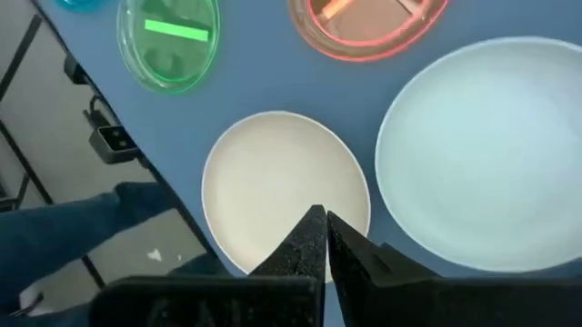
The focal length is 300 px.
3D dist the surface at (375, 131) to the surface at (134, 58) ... 13 in
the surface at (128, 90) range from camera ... 16 in
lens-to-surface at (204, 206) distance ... 14 in
